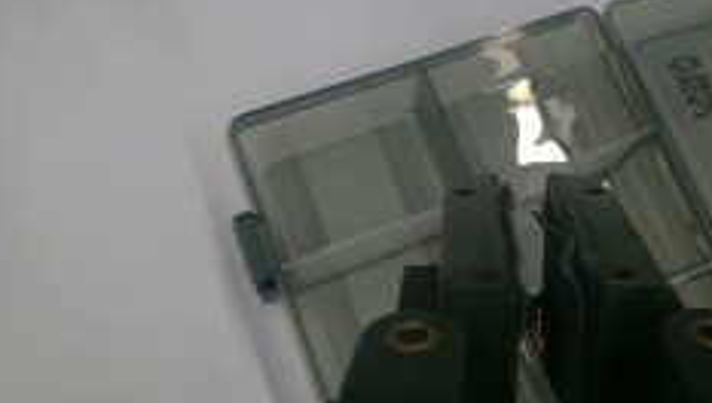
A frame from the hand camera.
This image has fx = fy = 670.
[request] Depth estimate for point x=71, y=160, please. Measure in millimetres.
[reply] Point x=71, y=160 sits about 253 millimetres away.
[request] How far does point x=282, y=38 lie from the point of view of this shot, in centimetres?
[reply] Roughly 26.5 centimetres.
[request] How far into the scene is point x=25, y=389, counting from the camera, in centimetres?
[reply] Roughly 23.3 centimetres.
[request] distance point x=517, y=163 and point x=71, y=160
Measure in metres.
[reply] My estimate is 0.161 metres.
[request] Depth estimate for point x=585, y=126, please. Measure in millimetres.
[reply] I'd say 251 millimetres.
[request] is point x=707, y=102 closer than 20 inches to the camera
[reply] Yes
